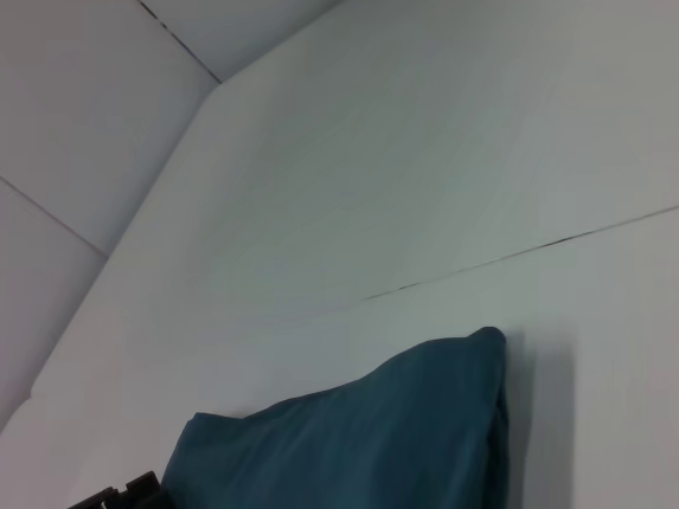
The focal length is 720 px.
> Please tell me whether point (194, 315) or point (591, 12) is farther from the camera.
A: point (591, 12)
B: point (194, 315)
B: point (194, 315)
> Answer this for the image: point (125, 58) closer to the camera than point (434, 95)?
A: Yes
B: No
B: No
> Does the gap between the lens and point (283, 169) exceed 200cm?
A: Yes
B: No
B: No
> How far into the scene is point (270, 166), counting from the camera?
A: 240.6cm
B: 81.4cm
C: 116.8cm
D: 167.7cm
B: 81.4cm
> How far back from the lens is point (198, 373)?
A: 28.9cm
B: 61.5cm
B: 61.5cm
